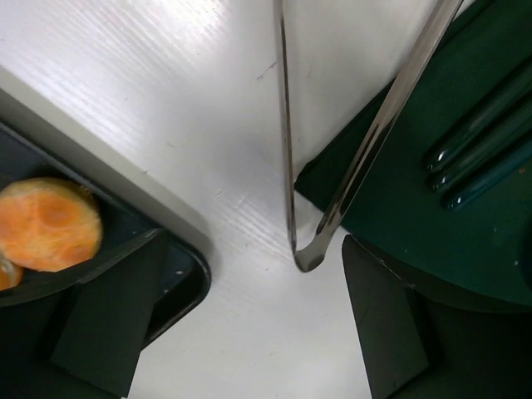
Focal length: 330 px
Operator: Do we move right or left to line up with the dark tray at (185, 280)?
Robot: Left.
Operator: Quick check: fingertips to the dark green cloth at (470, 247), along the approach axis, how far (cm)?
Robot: 5.2 cm.
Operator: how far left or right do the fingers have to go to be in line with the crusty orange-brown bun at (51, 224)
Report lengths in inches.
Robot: 4.8 in left.
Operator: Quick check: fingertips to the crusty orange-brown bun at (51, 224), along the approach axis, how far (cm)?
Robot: 2.9 cm.
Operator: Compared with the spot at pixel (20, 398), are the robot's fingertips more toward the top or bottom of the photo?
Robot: Top.
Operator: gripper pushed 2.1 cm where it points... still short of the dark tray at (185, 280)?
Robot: Yep.
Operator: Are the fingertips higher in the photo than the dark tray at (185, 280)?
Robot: Yep.
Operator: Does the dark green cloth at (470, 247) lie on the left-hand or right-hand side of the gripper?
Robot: Right.
